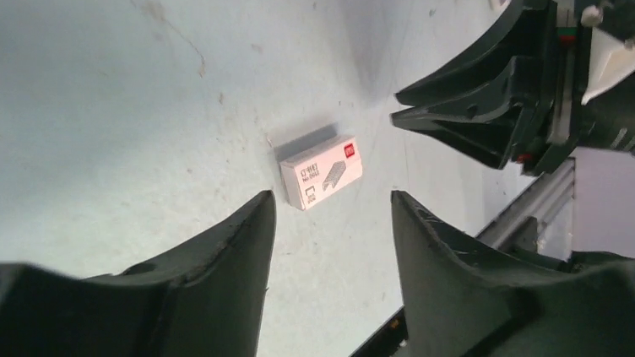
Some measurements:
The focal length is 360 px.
- What is the remaining forward travel for the fingers to reach the little white-and-red box at x=320, y=170? Round it.
- 6 cm
